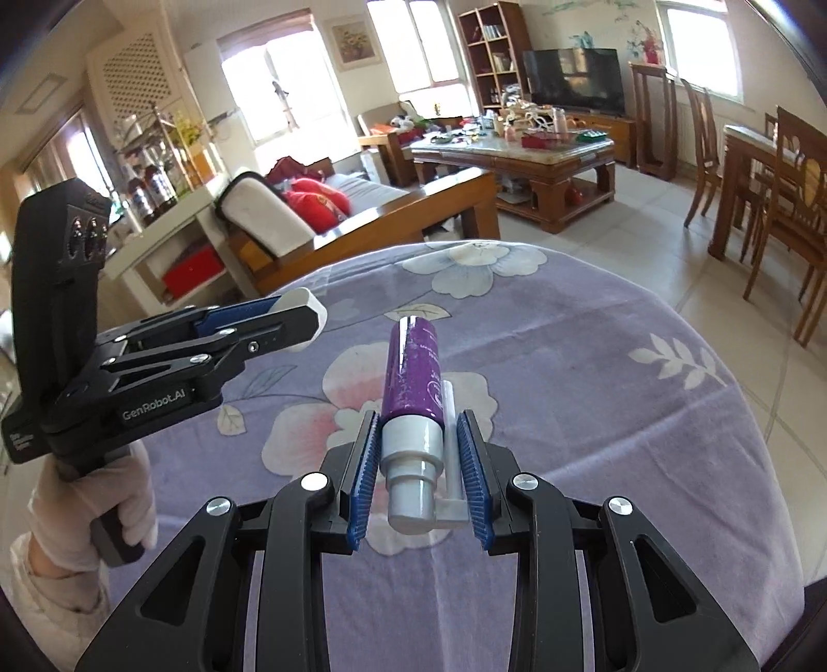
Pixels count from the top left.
In this picture, the purple flowered cloth located at x=607, y=397 is positioned, with respect to the purple bottle located at x=412, y=402, to the right.
versus the purple bottle located at x=412, y=402, the purple flowered cloth located at x=607, y=397 in camera depth: farther
